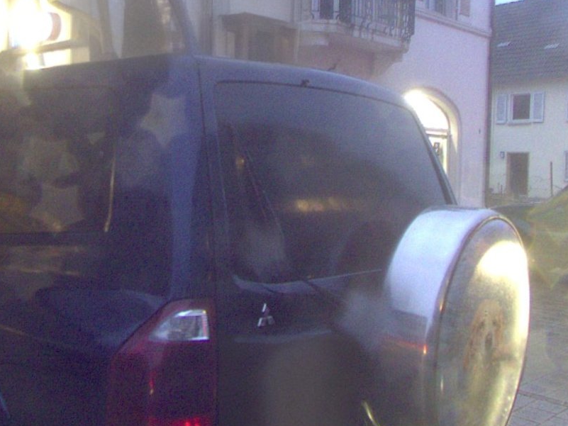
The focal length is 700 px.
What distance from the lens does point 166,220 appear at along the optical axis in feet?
8.74

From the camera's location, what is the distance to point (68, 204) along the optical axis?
2.02m

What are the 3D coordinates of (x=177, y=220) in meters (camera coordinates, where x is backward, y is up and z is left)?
(-2.78, -0.03, 0.43)

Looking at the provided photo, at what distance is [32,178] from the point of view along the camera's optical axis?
2201 mm

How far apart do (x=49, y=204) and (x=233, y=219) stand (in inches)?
36.2

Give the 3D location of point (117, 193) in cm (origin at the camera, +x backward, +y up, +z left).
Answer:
(-186, 5, 46)

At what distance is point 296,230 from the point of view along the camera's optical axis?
9.62 ft

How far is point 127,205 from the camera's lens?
182cm

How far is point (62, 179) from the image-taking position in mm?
2027

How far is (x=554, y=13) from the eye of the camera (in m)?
34.7

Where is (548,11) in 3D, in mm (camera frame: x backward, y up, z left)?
(-35040, 9199, -12216)

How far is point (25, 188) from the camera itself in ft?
6.94

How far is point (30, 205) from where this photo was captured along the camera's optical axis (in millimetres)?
2154
